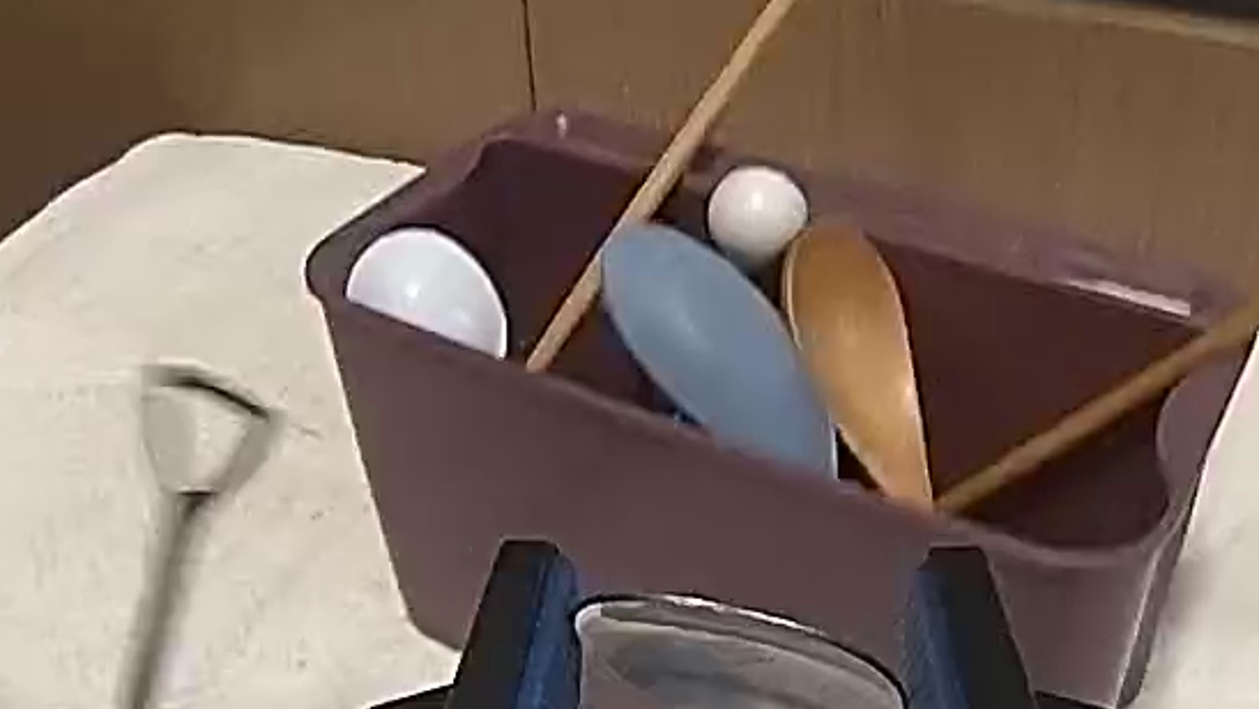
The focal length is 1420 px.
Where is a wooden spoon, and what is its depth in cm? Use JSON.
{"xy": [859, 351], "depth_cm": 29.9}
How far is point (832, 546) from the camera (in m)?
0.247
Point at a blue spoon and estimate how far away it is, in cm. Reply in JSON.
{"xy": [716, 351], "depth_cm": 27.3}
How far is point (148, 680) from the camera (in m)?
0.328
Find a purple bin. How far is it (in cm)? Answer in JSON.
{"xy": [521, 477], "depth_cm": 28.6}
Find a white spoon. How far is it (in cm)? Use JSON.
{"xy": [429, 293], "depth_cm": 30.6}
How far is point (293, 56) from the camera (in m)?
0.565
